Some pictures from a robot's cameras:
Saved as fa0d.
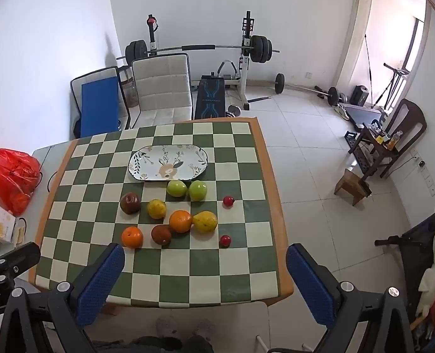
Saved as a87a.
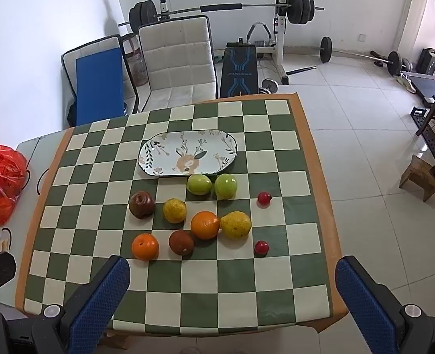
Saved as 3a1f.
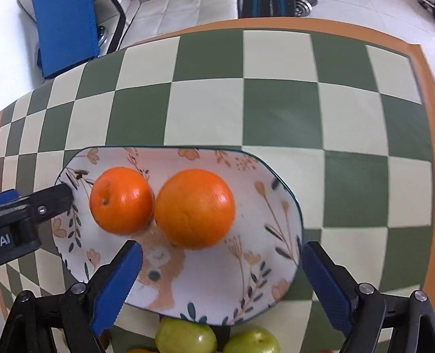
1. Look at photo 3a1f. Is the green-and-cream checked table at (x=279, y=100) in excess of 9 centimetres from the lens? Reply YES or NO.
YES
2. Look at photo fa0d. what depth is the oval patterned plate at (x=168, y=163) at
about 66 centimetres
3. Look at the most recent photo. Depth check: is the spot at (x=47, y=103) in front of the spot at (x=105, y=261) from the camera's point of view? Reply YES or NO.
NO
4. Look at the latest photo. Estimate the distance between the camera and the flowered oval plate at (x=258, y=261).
about 18 centimetres
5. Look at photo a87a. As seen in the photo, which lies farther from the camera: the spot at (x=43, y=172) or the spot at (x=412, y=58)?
the spot at (x=412, y=58)
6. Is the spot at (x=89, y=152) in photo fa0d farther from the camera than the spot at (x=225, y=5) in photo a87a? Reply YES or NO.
NO
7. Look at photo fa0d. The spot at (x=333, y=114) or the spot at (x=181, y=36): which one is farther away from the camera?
the spot at (x=333, y=114)
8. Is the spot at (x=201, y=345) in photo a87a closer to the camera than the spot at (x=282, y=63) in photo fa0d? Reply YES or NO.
YES
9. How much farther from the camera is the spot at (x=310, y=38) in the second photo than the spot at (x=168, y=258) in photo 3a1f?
201 centimetres
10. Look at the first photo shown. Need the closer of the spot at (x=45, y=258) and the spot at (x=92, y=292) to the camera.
the spot at (x=92, y=292)
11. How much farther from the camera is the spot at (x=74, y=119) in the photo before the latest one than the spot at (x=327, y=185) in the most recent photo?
110 centimetres
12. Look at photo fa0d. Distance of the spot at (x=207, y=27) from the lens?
about 175 centimetres
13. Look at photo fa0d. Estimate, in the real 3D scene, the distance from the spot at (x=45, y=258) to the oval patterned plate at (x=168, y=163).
about 58 centimetres
